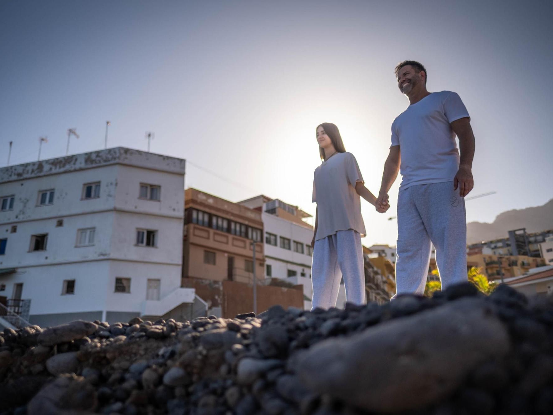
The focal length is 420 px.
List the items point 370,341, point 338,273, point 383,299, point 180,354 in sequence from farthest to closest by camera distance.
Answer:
1. point 383,299
2. point 338,273
3. point 180,354
4. point 370,341

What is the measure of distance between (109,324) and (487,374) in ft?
9.77

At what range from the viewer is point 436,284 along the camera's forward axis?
3386cm

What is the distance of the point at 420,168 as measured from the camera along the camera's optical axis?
12.5 feet

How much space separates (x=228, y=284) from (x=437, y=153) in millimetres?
27084

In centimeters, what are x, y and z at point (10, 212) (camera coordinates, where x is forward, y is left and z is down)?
(2883, 1842, 35)

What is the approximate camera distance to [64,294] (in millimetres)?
25502

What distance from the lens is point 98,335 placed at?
306cm

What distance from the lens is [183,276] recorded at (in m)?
29.7

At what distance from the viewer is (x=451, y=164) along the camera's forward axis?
12.2 ft

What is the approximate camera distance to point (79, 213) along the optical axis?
27.2m

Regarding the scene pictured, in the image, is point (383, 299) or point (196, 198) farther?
point (383, 299)

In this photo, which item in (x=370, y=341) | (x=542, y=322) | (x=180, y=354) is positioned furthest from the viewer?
(x=180, y=354)

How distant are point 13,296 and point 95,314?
637 centimetres

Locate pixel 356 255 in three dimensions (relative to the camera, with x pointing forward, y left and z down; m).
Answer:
(4.36, -0.82, 0.49)

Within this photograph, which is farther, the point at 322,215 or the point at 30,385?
the point at 322,215

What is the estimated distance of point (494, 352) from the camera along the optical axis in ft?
4.43

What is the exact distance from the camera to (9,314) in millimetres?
24065

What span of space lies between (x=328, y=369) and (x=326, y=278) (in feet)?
10.4

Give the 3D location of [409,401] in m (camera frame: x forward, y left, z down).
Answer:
(1.27, -0.40, 0.58)

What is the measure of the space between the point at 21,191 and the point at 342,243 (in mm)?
30830

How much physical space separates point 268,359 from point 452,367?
3.03 feet

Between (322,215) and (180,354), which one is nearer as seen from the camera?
(180,354)
